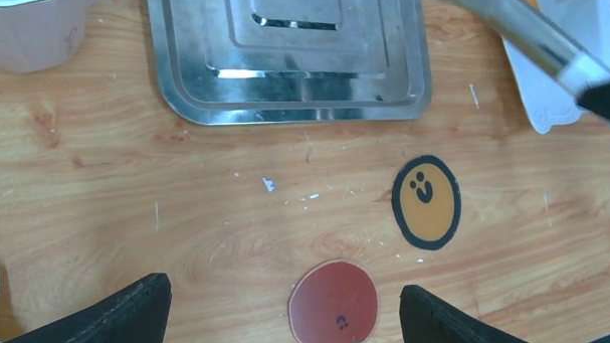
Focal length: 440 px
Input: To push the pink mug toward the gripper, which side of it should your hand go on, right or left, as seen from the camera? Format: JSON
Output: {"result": "left"}
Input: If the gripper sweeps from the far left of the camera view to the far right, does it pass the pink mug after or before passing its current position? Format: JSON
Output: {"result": "before"}
